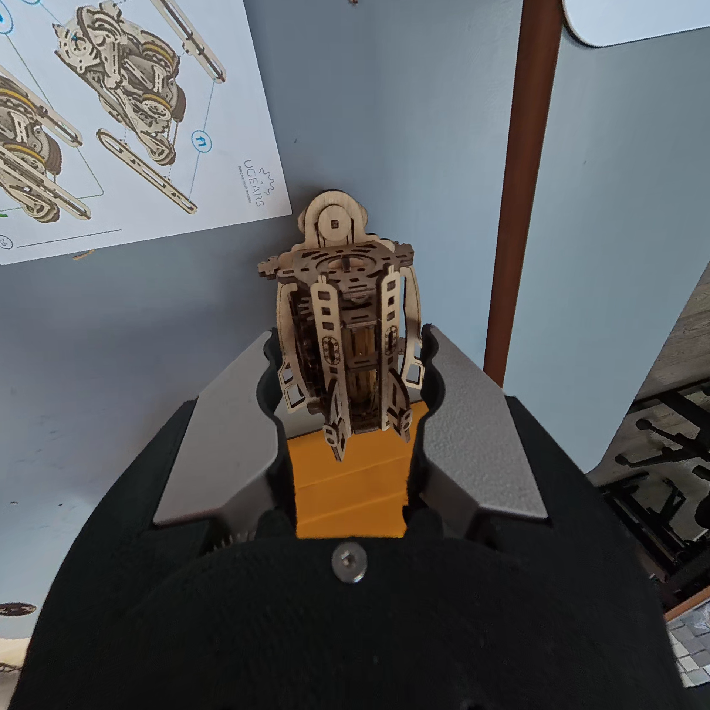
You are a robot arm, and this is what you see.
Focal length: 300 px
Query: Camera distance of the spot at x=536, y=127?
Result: About 15.4 centimeters
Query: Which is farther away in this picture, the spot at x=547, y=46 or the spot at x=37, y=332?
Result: The spot at x=37, y=332
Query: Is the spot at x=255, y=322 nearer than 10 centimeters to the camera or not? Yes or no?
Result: No
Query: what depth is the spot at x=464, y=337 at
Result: About 22.5 centimeters
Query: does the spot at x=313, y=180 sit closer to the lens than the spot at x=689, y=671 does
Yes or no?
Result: Yes
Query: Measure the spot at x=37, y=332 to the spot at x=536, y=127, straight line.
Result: About 28.8 centimeters
